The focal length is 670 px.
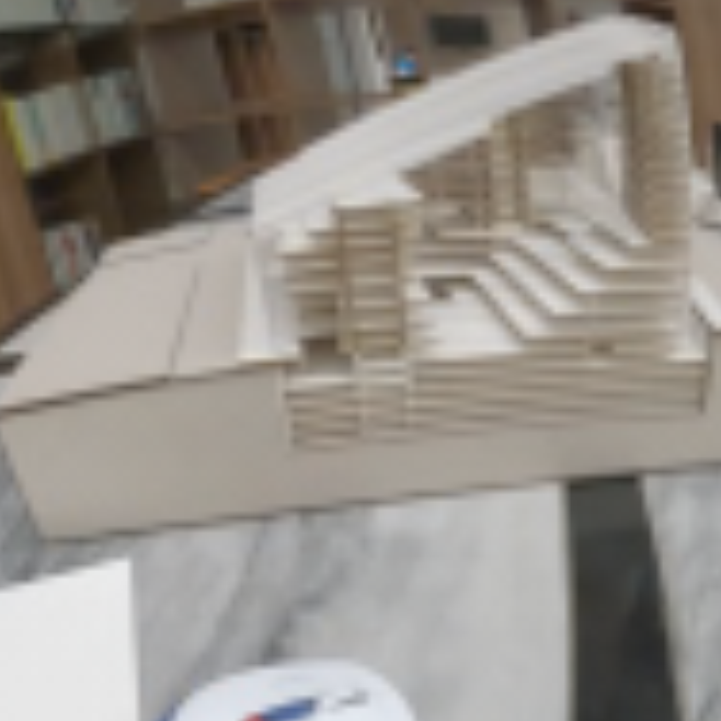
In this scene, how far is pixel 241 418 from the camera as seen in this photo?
1.035 feet

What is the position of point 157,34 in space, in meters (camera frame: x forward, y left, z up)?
(2.700, 0.785, 1.544)

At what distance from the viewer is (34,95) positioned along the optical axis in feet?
6.008

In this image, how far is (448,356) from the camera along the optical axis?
1.043 ft

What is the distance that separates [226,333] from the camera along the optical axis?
1.129 feet

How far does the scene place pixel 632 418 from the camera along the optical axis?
342 mm

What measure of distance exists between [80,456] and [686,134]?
1.135ft

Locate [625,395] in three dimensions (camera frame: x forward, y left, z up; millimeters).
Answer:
(336, -140, -10)

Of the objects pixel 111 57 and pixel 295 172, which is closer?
pixel 295 172

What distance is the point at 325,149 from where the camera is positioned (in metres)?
0.393

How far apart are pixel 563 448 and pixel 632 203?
5.61 inches

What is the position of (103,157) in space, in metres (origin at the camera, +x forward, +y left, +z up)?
(2.180, 0.838, 0.761)

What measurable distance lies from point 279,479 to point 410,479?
0.219ft

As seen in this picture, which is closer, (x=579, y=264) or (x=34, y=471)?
(x=34, y=471)

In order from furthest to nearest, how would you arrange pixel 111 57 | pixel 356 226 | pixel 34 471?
1. pixel 111 57
2. pixel 34 471
3. pixel 356 226

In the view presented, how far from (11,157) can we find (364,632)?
6.153ft

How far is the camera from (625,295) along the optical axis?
31.6 centimetres

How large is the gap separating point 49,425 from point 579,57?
327mm

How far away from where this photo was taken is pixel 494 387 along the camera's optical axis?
326 mm

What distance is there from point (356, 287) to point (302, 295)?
0.027m

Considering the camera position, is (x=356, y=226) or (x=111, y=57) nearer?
(x=356, y=226)

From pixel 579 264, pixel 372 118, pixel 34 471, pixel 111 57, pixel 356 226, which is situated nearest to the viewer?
pixel 356 226

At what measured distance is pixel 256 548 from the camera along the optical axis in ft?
1.047
